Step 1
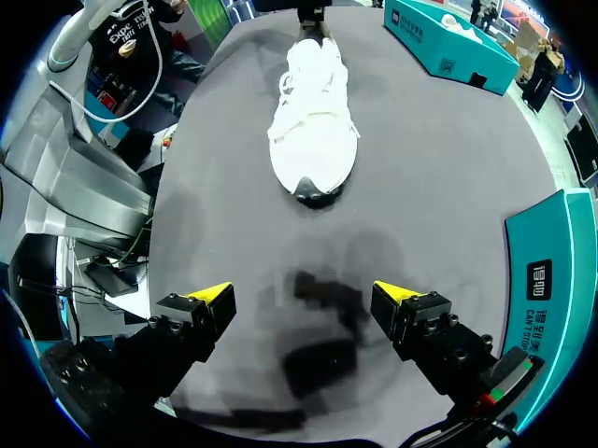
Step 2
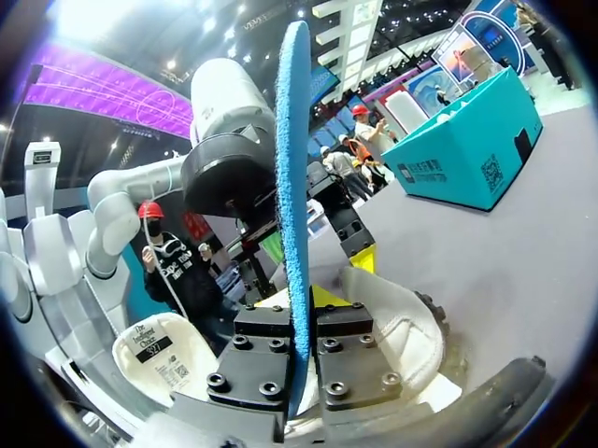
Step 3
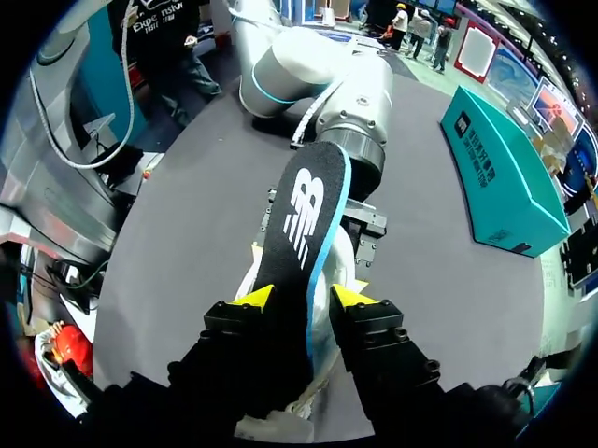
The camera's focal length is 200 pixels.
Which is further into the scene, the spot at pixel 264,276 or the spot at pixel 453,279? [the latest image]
the spot at pixel 453,279
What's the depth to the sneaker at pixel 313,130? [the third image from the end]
7.6 inches
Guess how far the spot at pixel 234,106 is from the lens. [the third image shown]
15.7 inches
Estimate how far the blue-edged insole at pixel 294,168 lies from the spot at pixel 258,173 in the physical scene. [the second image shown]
3.1 inches
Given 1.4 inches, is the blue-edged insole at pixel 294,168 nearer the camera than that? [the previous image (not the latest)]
nope
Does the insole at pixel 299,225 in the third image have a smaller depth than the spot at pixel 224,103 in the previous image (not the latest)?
yep
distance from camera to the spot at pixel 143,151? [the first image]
27.0 inches
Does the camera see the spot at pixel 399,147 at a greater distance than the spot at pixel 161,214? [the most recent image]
yep
